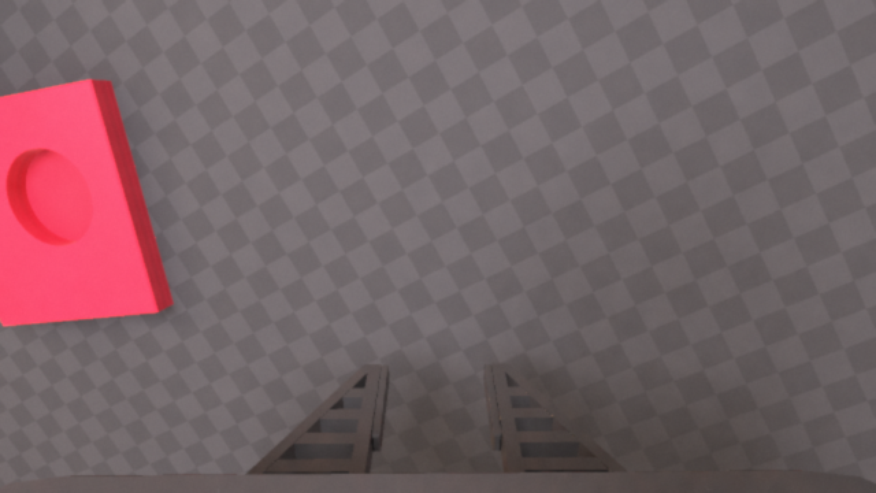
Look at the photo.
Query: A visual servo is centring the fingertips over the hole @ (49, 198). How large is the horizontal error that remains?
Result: 13 cm
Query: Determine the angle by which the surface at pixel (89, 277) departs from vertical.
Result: 90 degrees
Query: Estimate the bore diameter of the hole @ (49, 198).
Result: 3 cm
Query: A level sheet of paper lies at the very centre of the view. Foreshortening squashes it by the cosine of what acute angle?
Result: 18 degrees
